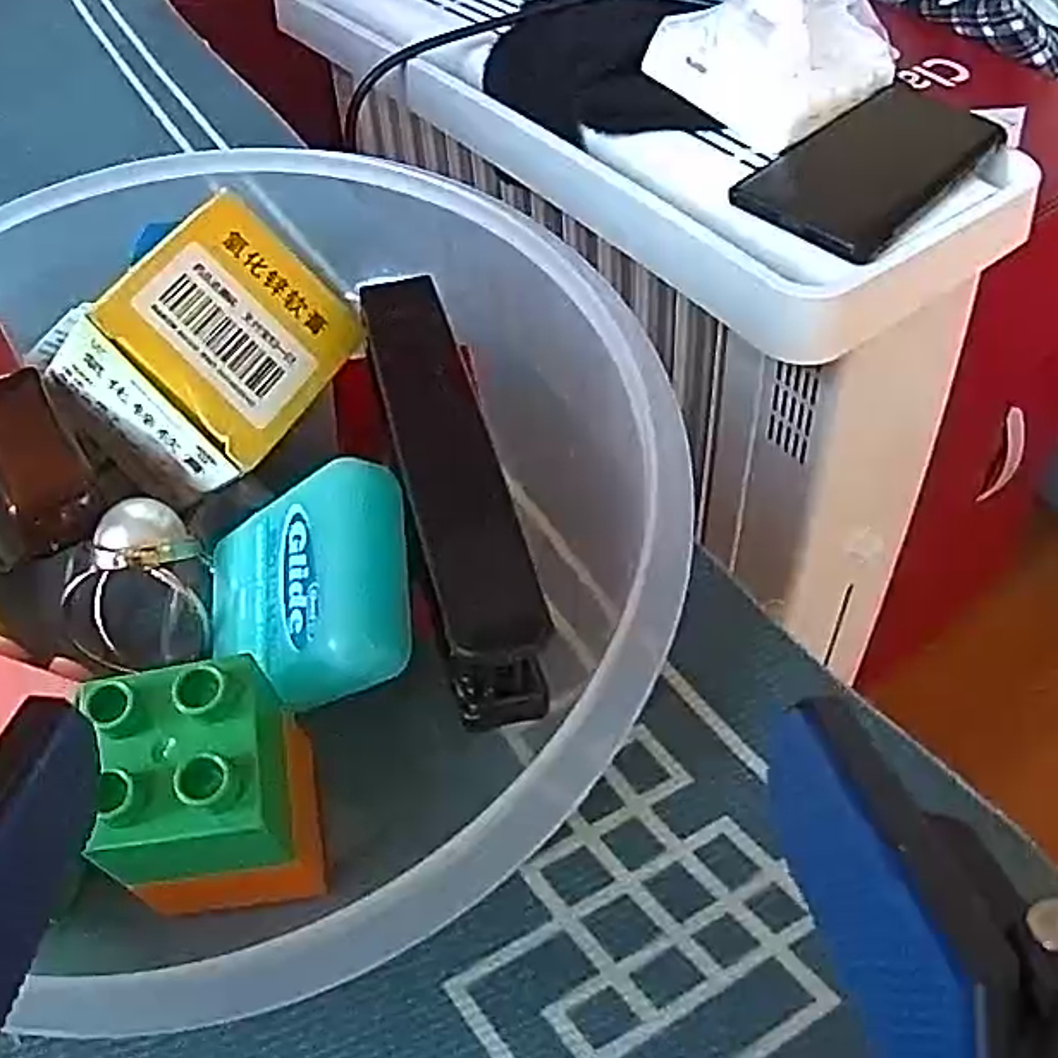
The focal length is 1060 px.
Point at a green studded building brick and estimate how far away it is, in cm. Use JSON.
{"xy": [184, 752], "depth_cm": 16.0}
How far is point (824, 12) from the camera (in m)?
0.503
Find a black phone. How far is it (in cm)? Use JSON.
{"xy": [864, 166], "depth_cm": 47.2}
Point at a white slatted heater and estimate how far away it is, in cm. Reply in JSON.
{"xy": [795, 324], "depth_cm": 43.6}
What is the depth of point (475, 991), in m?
0.160
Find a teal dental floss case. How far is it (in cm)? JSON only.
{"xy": [315, 580], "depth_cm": 17.9}
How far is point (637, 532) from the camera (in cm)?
19.6
